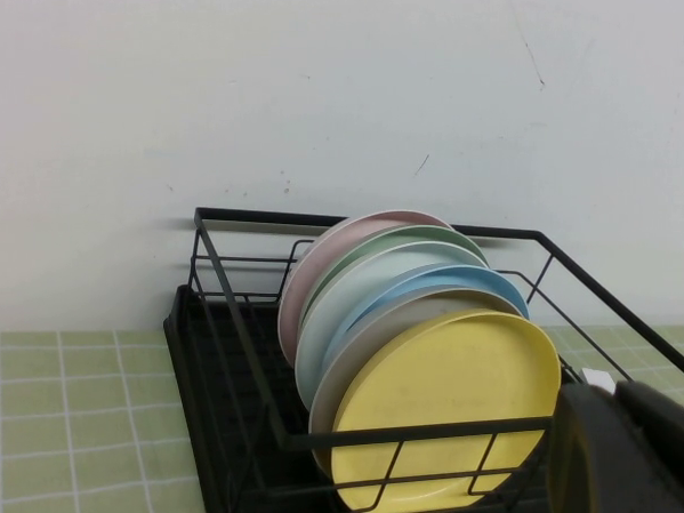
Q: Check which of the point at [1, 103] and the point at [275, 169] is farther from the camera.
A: the point at [275, 169]
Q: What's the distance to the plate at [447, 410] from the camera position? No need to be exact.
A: 52 cm
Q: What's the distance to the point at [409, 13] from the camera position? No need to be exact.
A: 67 cm
